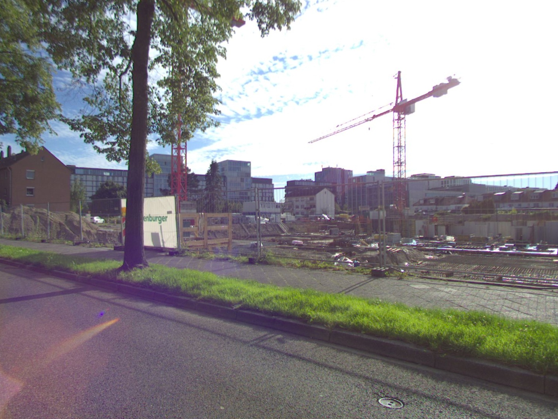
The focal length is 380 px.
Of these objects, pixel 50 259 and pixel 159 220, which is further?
pixel 159 220

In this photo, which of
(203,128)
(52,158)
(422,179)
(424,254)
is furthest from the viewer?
(52,158)

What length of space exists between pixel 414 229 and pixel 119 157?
6709cm

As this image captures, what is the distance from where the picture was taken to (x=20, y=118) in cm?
1767

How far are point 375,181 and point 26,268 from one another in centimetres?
974

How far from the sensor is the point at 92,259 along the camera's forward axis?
10.7m

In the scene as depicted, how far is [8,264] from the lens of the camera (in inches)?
438

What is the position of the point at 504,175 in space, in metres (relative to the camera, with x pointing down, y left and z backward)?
(-0.59, -3.92, -7.10)

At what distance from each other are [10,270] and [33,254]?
85.6 inches

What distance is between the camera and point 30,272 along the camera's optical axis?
9.86m

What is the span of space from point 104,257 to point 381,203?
8753 mm

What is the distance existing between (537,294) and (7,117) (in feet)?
102

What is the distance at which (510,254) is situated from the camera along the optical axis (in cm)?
4501

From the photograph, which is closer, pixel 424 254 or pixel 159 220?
pixel 159 220

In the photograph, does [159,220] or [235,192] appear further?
[159,220]

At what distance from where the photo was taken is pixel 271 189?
10.0 metres

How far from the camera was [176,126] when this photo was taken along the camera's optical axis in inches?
433

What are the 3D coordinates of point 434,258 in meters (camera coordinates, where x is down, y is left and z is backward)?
(4.90, -15.98, -41.32)

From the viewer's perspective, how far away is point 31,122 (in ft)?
57.1

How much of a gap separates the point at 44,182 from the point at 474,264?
6255cm

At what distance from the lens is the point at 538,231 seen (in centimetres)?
5399

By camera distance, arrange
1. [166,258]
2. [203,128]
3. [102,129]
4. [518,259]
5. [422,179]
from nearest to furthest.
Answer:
[422,179], [102,129], [203,128], [166,258], [518,259]

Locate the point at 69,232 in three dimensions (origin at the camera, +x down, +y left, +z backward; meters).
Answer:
(2.54, 23.76, -41.06)
